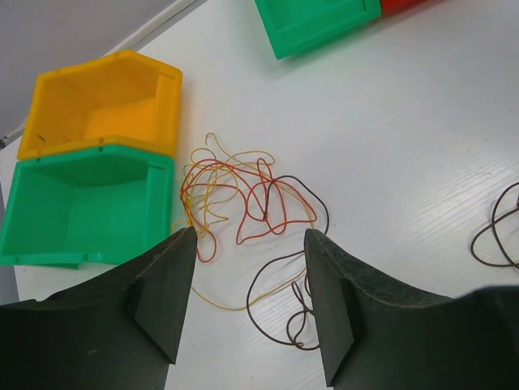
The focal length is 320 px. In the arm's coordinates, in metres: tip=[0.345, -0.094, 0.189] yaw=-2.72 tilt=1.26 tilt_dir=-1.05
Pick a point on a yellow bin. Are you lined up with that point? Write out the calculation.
Yellow bin: at (119, 97)
Going straight down, the gripper lands at: (314, 276)
Gap right in the image ≈ -0.244 m
Gap up in the image ≈ 0.244 m
Image right, in the arm's axes = (cos(yaw), sin(yaw)) = (cos(-2.72), sin(-2.72)) = (-0.912, -0.409)
Image up, in the arm's axes = (-sin(yaw), cos(yaw)) = (0.409, -0.912)
Move = gap right × image right + gap up × image up = -0.244 × (-0.912, -0.409) + 0.244 × (0.409, -0.912) = (0.322, -0.123) m
Goal = tip + move = (0.345, -0.094) + (0.322, -0.123) = (0.667, -0.217) m
Length of the move = √(0.322² + (-0.123)²) = 0.345 m
Lined up (within 0.02 m)? 0.345 ≥ 0.02, so no
